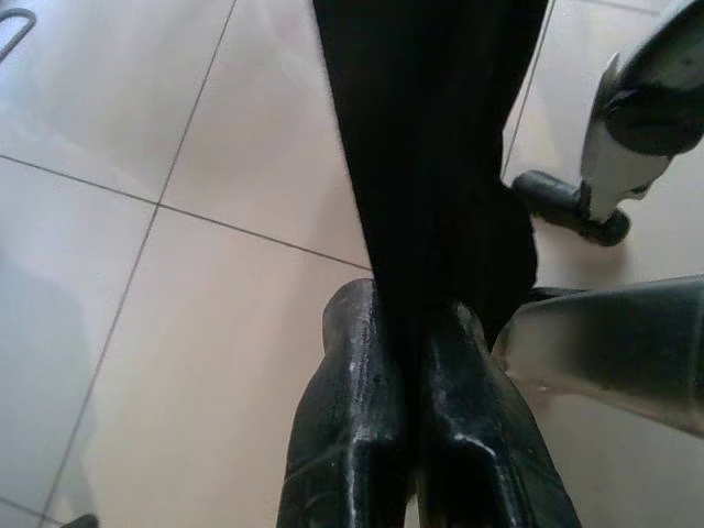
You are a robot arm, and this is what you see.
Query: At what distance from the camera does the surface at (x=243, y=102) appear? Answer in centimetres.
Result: 80.0 centimetres
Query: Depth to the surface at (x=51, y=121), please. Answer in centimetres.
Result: 82.7 centimetres
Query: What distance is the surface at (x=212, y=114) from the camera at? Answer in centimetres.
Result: 80.2 centimetres
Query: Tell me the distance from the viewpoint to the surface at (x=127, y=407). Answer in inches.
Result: 29.5 inches
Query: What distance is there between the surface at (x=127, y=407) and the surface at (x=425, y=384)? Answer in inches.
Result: 32.2 inches
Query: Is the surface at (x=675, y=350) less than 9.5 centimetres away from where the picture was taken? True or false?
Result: False
